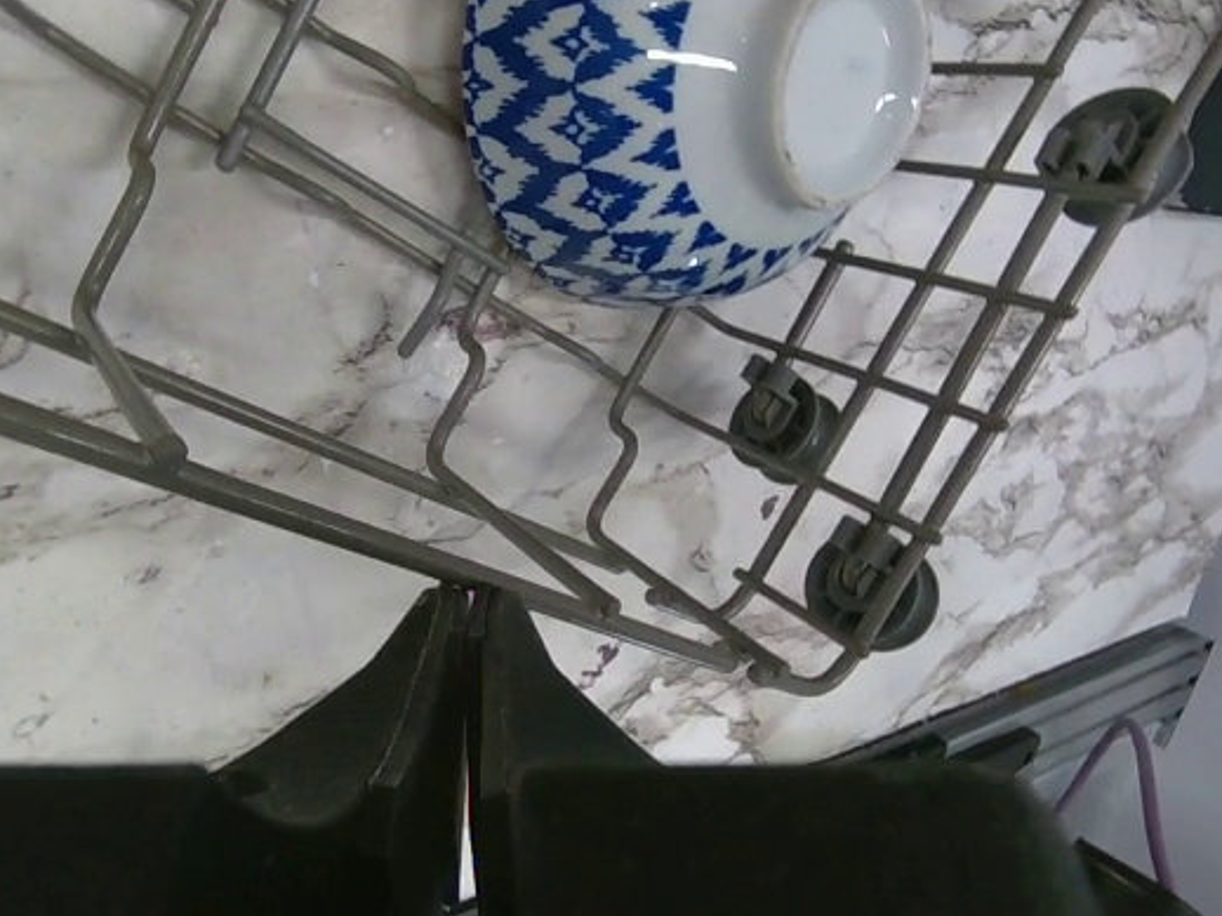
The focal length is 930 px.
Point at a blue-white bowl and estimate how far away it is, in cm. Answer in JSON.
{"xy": [691, 88], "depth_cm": 17.3}
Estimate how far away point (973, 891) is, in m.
0.031
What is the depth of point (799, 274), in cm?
29.4
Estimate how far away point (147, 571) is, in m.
0.217
